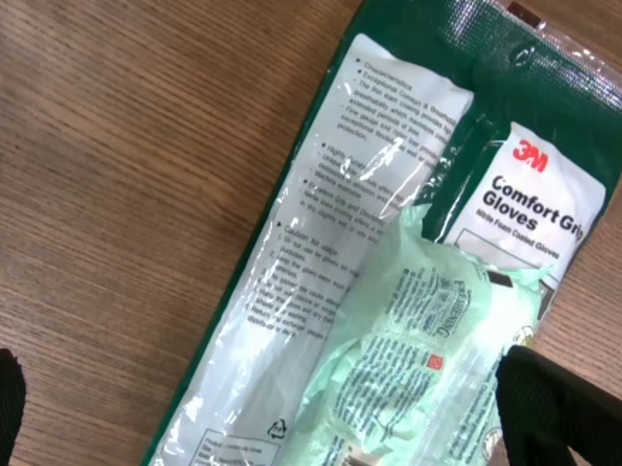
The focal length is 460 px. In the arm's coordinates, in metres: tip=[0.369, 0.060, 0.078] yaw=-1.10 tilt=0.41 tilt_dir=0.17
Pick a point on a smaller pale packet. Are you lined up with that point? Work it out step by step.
Smaller pale packet: pixel (437, 310)
Going straight down, the gripper lands at: (232, 283)
Error right in the picture ≈ 0.064 m
Error up in the picture ≈ -0.001 m
Picture right, in the arm's axes = (cos(yaw), sin(yaw)) = (cos(-1.10), sin(-1.10)) = (0.454, -0.891)
Picture up, in the arm's axes = (-sin(yaw), cos(yaw)) = (0.891, 0.454)
Move = error right × picture right + error up × picture up = 0.064 × (0.454, -0.891) + (-0.001) × (0.891, 0.454) = (0.028, -0.057) m
Target = tip + move = (0.369, 0.060) + (0.028, -0.057) = (0.397, 0.003) m
Distance to move = √(0.028² + (-0.057)²) = 0.064 m
Lined up (within 0.02 m)? 0.064 ≥ 0.02, so no
